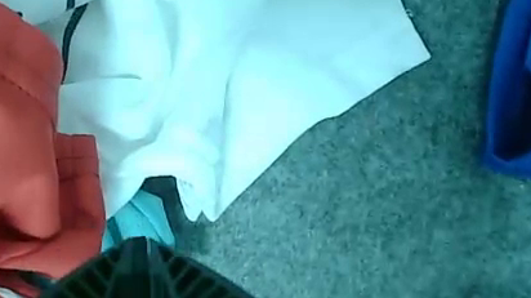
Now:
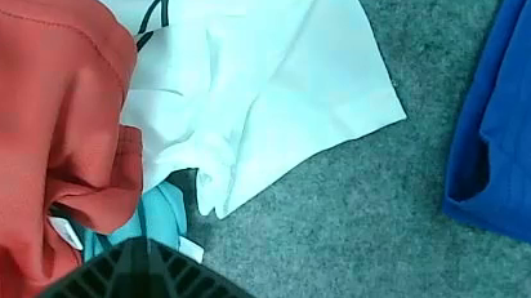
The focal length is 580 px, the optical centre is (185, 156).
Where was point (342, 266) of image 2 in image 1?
[367, 245]
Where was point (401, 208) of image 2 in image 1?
[433, 168]
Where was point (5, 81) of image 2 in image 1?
out of view
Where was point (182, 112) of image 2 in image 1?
[143, 103]
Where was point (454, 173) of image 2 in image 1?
[497, 118]
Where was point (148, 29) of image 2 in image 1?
[78, 2]
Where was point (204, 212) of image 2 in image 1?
[191, 217]
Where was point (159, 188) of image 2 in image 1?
[132, 204]
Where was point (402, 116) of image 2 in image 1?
[425, 57]
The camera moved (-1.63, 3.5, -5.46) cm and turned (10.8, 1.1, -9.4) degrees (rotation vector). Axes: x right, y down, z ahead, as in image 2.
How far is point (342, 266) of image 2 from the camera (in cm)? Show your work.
Same point in image 1: (367, 245)
Lens distortion: small
Corrected for the turn = (367, 245) rotated by (-10.8, -1.1, 9.4) degrees = (337, 390)
Shift in y = 390 − 266 = 124 px
Pixels from centre = 390 − 156 = 234 px
Depth = (focal length × move down − pixels from centre × move ahead) / shift = (580 × 3.5 − 234 × (-5.46)) / 124 = (2030 − (-1277.64)) / 124 = 3307.64 / 124 = 26.7 cm
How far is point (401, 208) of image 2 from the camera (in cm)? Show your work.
Same point in image 1: (433, 168)
Lens distortion: small
Corrected for the turn = (433, 168) rotated by (-10.8, -1.1, 9.4) degrees = (412, 319)
Shift in y = 319 − 208 = 111 px
Pixels from centre = 319 − 156 = 163 px
Depth = (focal length × move down − pixels from centre × move ahead) / shift = (580 × 3.5 − 163 × (-5.46)) / 111 = (2030 − (-889.98)) / 111 = 2919.98 / 111 = 26.3 cm
